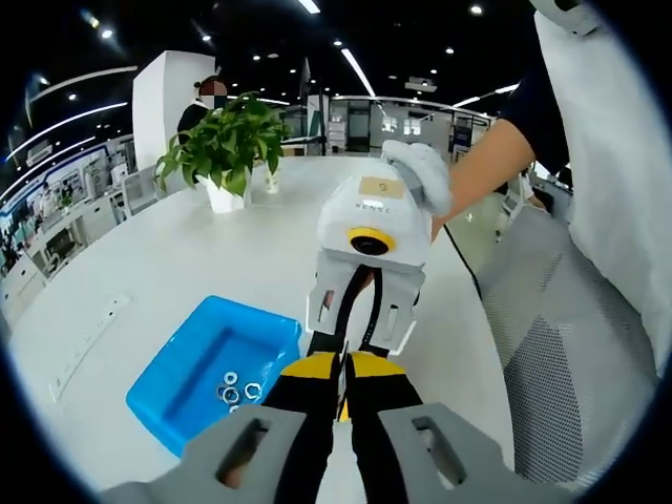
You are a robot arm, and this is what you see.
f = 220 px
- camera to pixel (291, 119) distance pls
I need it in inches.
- around 194.5 inches
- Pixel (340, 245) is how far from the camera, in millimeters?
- around 141 millimeters
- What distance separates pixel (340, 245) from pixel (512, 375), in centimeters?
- around 27.6 centimeters
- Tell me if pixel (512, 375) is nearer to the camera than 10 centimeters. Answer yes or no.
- no
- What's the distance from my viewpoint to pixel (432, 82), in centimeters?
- around 379.3 centimeters
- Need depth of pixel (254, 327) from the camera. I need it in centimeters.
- around 21.9 centimeters
